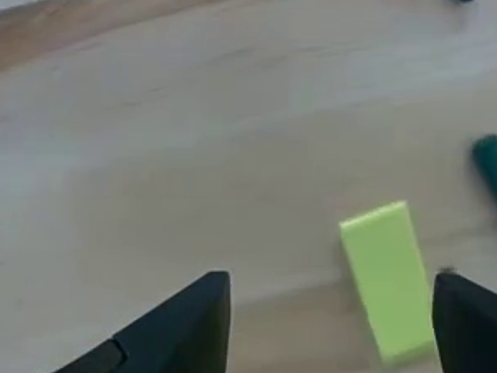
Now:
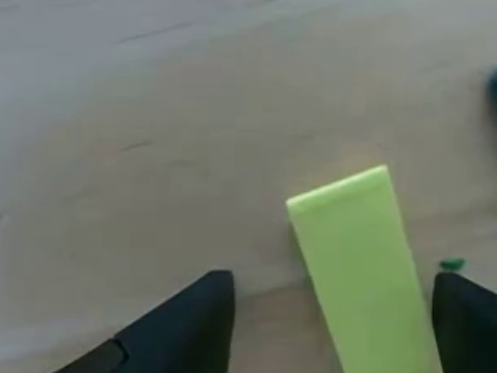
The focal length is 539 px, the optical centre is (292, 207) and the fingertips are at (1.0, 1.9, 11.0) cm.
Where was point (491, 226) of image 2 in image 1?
[472, 244]
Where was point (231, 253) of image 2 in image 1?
[296, 259]
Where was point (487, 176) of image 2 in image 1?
[470, 209]
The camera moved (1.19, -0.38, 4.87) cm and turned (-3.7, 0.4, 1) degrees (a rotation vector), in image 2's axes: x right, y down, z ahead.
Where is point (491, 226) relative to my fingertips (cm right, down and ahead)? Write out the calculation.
Match in image 1: (472, 244)
Lens distortion: small
With the camera's turn undone = (472, 244) rotated by (3.7, -0.4, -1) degrees = (468, 206)
Disparity in x = 468 - 491 = -23 px
Pixels from centre = 468 - 292 = 176 px
Depth = (focal length * move right - pixels from centre * move ahead) / disparity = (539 * 1.19 - 176 * 4.87) / (-23) = (641.41 - 857.12) / (-23) = -215.71 / (-23) = 9.4 cm
Right of the camera = (x - centre x) * depth / focal length = (491 - 292) * 9.4 / 539 = 3.5 cm
Down from the camera = (y - centre y) * depth / focal length = (226 - 207) * 9.4 / 539 = 0.3 cm
Offset = (right, down, depth) - fingertips = (3.5, 0.3, 9.4) - (1.0, 1.9, 11.0) = (2.5, -1.6, -1.6) cm
Between the fingers? no
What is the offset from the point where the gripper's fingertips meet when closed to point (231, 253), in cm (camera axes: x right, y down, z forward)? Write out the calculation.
Match in image 1: (296, 259)
Lens distortion: small
With the camera's turn undone = (296, 259) rotated by (3.7, -0.4, -1) degrees = (293, 224)
Disparity in x = 293 - 231 = 62 px
Pixels from centre = 293 - 292 = 1 px
Depth = (focal length * move right - pixels from centre * move ahead) / disparity = (539 * 1.19 - 1 * 4.87) / 62 = (641.41 - 4.87) / 62 = 636.54 / 62 = 10.3 cm
Right of the camera = (x - centre x) * depth / focal length = (231 - 292) * 10.3 / 539 = -1.2 cm
Down from the camera = (y - centre y) * depth / focal length = (253 - 207) * 10.3 / 539 = 0.9 cm
Offset = (right, down, depth) - fingertips = (-1.2, 0.9, 10.3) - (1.0, 1.9, 11.0) = (-2.2, -1.0, -0.7) cm
Between the fingers? maybe
